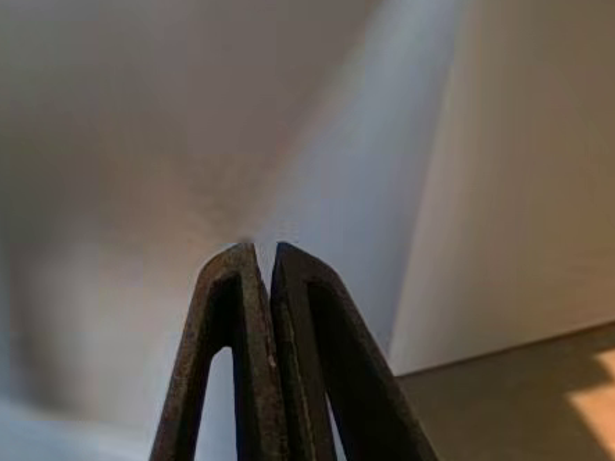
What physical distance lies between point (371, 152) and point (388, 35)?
115mm

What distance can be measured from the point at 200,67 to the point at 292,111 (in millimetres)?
97

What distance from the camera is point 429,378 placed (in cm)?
132.4

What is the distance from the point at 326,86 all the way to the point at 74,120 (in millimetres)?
211

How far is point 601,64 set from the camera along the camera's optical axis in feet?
3.175

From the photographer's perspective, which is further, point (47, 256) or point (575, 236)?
point (575, 236)

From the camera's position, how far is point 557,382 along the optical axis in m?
1.337

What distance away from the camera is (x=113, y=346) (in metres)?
0.858

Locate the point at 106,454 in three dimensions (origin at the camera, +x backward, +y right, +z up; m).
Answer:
(-0.966, -0.224, -0.246)

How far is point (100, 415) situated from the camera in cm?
92.0

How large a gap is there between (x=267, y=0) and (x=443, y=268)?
1.604 feet

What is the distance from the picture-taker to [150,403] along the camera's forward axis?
2.978ft

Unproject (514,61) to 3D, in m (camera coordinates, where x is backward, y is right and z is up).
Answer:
(-0.915, 0.193, 0.161)

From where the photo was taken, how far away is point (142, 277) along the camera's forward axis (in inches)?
32.14

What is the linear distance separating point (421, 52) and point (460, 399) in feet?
2.161

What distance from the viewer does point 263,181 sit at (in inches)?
31.55

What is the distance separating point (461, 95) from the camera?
0.909m

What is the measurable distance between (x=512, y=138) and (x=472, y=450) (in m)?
0.465

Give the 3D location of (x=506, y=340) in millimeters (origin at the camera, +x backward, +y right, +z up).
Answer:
(-1243, 259, -147)
